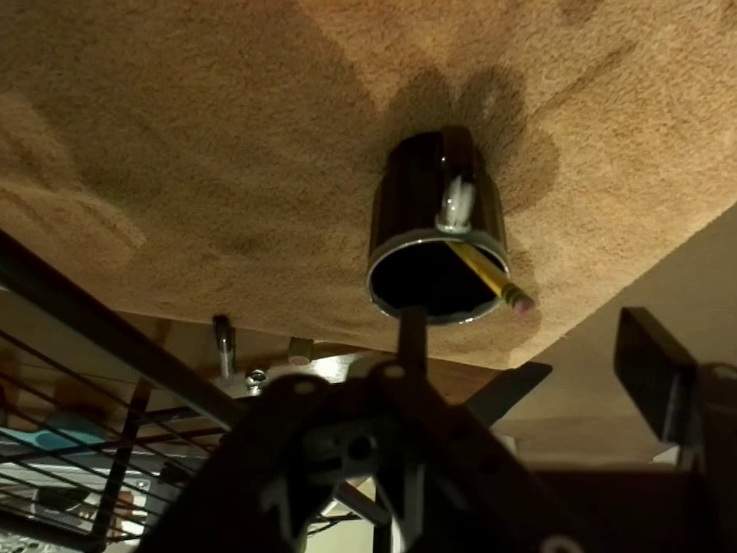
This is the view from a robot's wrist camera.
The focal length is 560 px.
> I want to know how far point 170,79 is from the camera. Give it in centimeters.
29 cm
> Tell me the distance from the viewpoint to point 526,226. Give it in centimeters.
36 cm
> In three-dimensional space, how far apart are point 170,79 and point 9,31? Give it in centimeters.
7 cm
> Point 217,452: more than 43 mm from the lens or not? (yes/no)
yes
